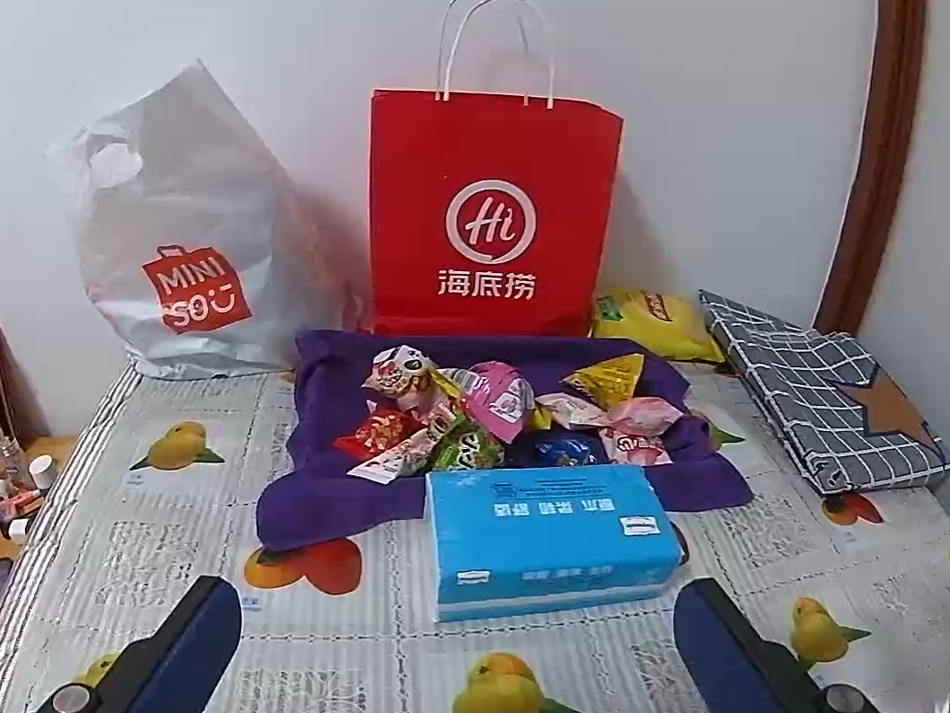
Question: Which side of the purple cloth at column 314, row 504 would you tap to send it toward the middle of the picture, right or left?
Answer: left

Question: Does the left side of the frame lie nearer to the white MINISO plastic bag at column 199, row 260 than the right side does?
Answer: yes

